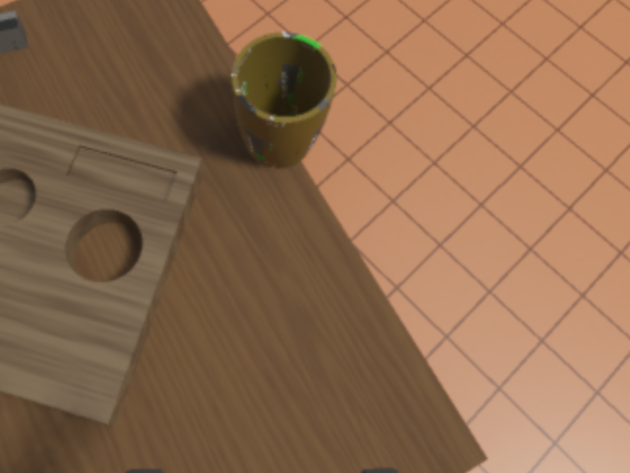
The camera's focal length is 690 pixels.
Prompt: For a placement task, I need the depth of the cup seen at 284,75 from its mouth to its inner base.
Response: 5.9cm

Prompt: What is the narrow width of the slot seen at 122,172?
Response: 1.7cm

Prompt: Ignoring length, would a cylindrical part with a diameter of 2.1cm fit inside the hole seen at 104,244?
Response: Yep

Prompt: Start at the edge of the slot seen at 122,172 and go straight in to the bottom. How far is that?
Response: 0.3cm

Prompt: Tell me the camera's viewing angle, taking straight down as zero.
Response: 19°

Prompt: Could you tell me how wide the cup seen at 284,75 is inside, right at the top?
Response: 4.2cm

